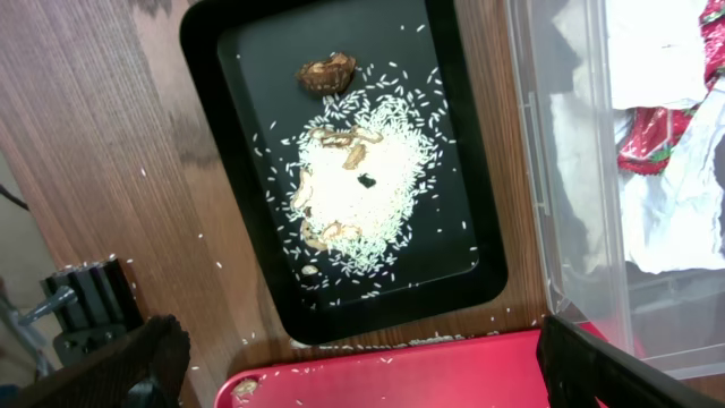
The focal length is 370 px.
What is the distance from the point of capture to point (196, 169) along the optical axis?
0.309 metres

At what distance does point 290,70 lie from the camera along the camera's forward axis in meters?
0.289

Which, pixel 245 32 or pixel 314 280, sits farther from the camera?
pixel 314 280

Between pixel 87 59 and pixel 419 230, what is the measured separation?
0.303 metres

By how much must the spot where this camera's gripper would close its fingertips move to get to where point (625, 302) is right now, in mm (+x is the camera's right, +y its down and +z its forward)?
(165, 27, 132)

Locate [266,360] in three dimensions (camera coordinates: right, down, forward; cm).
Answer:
(-9.3, 15.1, 35.4)

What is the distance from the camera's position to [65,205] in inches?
12.41

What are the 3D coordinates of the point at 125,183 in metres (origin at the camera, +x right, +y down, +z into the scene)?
(-0.204, -0.019, 0.312)

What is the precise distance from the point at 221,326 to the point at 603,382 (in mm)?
338

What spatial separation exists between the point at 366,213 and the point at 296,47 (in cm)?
14.5

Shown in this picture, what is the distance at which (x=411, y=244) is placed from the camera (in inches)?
12.75

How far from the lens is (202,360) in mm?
353

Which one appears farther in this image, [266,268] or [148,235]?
[148,235]

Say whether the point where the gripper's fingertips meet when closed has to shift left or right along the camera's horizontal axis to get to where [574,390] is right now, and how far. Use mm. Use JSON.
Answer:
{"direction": "right", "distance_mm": 48}

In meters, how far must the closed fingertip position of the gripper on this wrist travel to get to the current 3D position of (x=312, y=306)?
0.255

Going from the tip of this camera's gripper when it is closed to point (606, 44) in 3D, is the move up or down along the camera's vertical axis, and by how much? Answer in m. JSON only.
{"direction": "up", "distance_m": 0.116}

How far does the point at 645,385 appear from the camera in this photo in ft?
0.197

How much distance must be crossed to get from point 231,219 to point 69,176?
14.1cm

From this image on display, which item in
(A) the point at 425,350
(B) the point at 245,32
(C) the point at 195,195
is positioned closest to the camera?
(B) the point at 245,32

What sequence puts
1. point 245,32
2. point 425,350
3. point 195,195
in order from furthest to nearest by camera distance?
point 425,350, point 195,195, point 245,32

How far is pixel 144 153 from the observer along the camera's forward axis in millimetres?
306

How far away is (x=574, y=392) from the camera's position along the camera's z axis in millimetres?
81

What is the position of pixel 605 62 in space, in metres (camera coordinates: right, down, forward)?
(0.126, -0.074, 0.189)

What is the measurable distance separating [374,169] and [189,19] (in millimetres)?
170

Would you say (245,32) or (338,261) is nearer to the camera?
(245,32)

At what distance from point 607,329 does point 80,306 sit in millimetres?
425

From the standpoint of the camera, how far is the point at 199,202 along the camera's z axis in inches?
12.45
